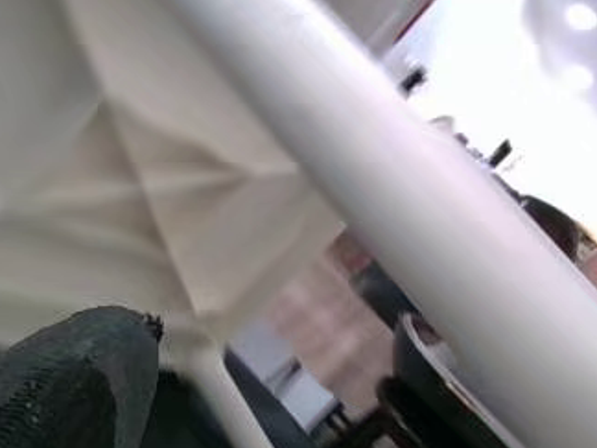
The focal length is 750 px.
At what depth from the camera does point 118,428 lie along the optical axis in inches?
3.29

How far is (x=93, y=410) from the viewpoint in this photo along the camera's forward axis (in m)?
0.077

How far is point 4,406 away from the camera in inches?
2.76

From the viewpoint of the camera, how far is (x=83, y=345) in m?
0.080
